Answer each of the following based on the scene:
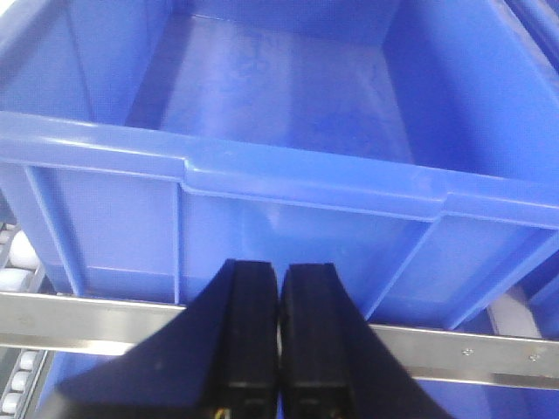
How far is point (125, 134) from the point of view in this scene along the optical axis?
19.5 centimetres

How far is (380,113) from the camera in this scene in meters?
0.530

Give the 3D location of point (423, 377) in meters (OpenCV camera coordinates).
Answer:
(0.126, 0.153, 0.354)

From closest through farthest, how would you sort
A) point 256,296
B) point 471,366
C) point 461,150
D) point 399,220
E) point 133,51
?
point 256,296, point 399,220, point 471,366, point 461,150, point 133,51

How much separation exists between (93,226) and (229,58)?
0.366 meters

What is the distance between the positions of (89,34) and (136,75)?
0.142 m

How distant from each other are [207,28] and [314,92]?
18.3 cm

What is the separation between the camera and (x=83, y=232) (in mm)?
251

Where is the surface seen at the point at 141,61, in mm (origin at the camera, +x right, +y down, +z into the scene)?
(-141, -143, 480)

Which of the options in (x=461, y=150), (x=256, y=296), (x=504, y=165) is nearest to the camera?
(x=256, y=296)

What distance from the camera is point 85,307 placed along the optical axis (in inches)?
12.06

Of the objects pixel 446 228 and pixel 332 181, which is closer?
pixel 332 181

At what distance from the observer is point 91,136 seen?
0.627 feet

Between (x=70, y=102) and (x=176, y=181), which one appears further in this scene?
(x=70, y=102)

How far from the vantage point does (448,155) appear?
40.9 centimetres

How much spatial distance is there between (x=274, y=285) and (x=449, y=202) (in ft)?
0.439

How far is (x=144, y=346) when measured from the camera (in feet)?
0.262

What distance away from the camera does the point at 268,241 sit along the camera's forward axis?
25.1 cm

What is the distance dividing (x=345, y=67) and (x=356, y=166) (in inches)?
16.54

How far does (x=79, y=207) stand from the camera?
233 mm

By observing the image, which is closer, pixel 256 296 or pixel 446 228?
pixel 256 296

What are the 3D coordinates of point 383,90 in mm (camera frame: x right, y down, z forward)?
(150, -132, 567)

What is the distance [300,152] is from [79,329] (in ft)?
0.767
